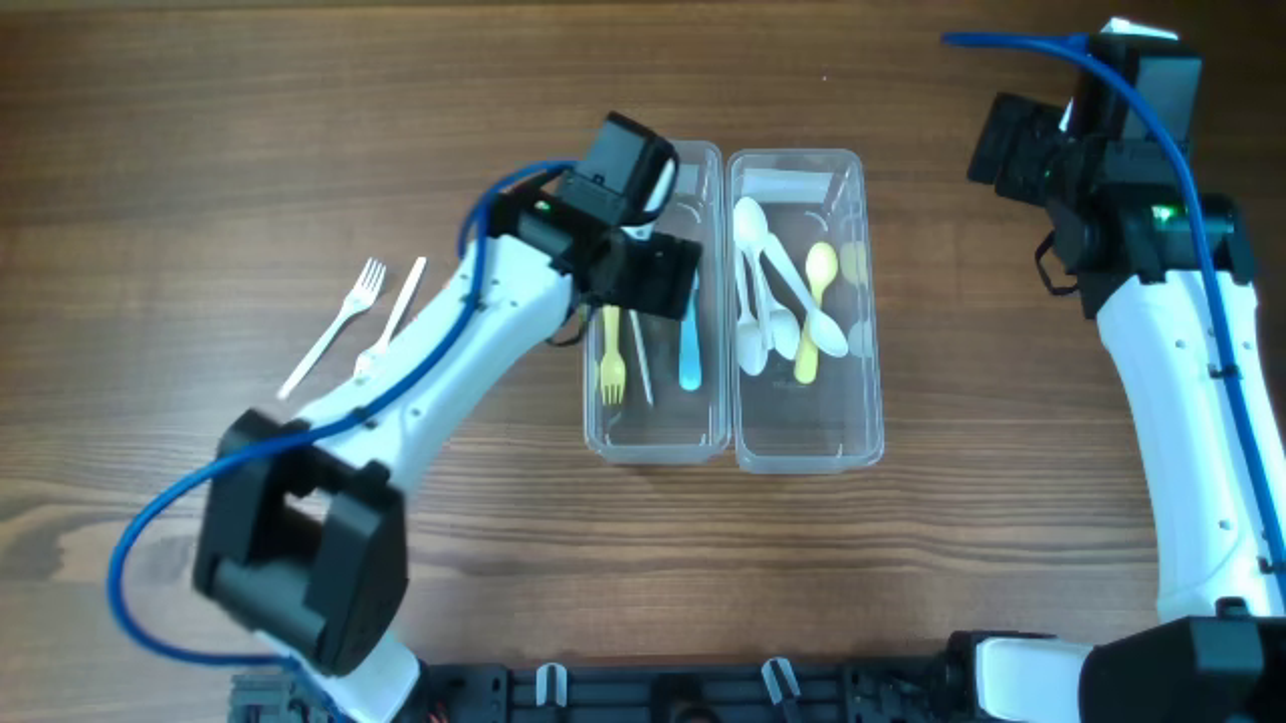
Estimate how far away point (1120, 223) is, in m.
0.491
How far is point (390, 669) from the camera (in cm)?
63.7
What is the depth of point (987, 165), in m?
0.695
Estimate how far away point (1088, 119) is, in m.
0.548
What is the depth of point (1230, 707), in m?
0.406
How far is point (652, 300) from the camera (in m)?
0.733
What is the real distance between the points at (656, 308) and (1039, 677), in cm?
37.6
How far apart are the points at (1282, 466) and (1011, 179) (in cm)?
30.1
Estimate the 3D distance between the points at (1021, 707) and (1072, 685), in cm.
8.7
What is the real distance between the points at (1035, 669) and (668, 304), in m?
0.375
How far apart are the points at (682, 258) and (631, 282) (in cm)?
5.1
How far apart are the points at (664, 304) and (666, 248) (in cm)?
4.9
